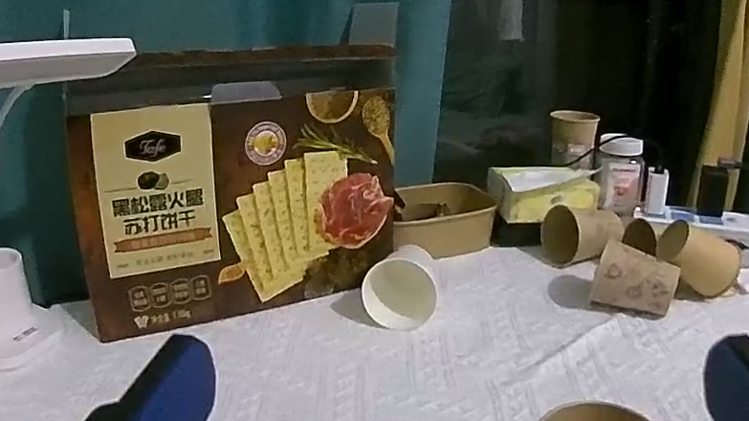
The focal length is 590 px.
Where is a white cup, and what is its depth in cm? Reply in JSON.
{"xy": [400, 290], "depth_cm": 55.4}
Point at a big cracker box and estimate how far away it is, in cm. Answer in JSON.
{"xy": [235, 201], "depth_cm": 52.0}
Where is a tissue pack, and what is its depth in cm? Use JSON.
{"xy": [546, 189], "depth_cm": 72.8}
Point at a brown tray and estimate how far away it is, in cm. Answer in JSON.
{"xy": [446, 220], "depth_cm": 69.2}
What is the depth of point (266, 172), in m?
0.53
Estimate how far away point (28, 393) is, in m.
0.36
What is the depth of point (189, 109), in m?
0.47
